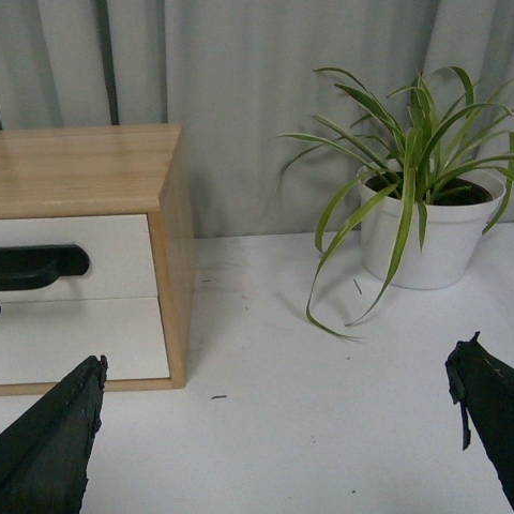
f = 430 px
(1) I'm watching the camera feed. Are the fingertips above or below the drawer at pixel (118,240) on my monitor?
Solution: In the photo, the fingertips are below the drawer at pixel (118,240).
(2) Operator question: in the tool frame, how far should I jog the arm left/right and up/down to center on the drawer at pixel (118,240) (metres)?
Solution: The gripper should go 0.095 m left and 0.088 m down.
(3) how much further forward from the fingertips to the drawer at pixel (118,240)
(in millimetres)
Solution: 231 mm or so.
